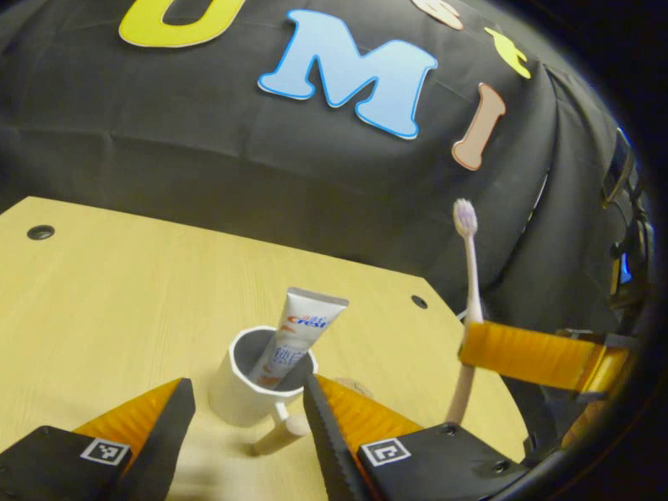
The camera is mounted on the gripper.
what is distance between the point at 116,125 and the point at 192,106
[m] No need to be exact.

About 0.18 meters, straight-line.

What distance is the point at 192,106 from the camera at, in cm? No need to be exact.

The depth is 44 centimeters.

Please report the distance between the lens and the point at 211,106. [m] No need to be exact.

0.46 meters from the camera.

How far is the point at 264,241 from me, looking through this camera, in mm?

650 millimeters or so.

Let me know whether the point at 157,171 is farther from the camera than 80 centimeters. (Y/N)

N.

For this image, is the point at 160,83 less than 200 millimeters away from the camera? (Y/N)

N.

